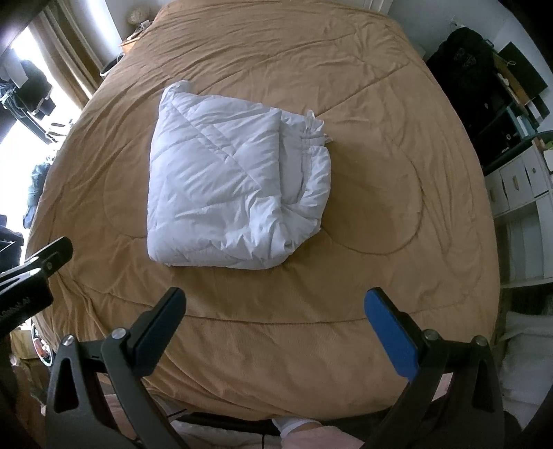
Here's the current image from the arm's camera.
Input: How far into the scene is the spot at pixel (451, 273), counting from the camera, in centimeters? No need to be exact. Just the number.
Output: 30
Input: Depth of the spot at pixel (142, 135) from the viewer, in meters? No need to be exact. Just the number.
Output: 0.41
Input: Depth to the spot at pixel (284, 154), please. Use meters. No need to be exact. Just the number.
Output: 0.34
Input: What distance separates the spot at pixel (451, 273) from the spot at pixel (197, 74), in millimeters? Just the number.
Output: 805
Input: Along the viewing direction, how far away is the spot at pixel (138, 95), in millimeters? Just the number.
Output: 439
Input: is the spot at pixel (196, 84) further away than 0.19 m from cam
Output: Yep
